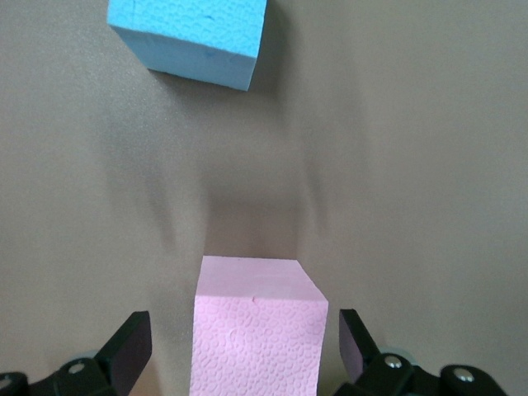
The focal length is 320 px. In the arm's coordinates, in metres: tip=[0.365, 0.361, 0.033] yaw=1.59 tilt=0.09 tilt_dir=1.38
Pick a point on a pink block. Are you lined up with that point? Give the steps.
Pink block: pixel (256, 330)
Spot straight below the gripper: (244, 315)
Gap right in the picture ≈ 0.004 m
Gap up in the picture ≈ 0.005 m (measured in the arm's xy plane; from this camera angle, the point appears below the landing spot)
Picture right, in the arm's axes = (cos(yaw), sin(yaw)) = (cos(1.59), sin(1.59)) = (-0.019, 1.000)
Picture up, in the arm's axes = (-sin(yaw), cos(yaw)) = (-1.000, -0.019)
Move = gap right × picture right + gap up × picture up = 0.004 × (-0.019, 1.000) + 0.005 × (-1.000, -0.019) = (-0.005, 0.004) m
Target = tip + move = (0.365, 0.361) + (-0.005, 0.004) = (0.360, 0.365) m
Length of the move = √((-0.005)² + 0.004²) = 0.006 m
Lined up (within 0.02 m)? 0.006 < 0.02, so yes
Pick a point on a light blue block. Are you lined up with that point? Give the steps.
Light blue block: pixel (189, 37)
Spot straight below the gripper: (244, 315)
Gap right in the picture ≈ -0.021 m
Gap up in the picture ≈ 0.127 m
Picture right, in the arm's axes = (cos(yaw), sin(yaw)) = (cos(1.59), sin(1.59)) = (-0.019, 1.000)
Picture up, in the arm's axes = (-sin(yaw), cos(yaw)) = (-1.000, -0.019)
Move = gap right × picture right + gap up × picture up = -0.021 × (-0.019, 1.000) + 0.127 × (-1.000, -0.019) = (-0.127, -0.023) m
Target = tip + move = (0.365, 0.361) + (-0.127, -0.023) = (0.238, 0.338) m
Length of the move = √((-0.127)² + (-0.023)²) = 0.129 m
Lined up (within 0.02 m)? 0.129 ≥ 0.02, so no
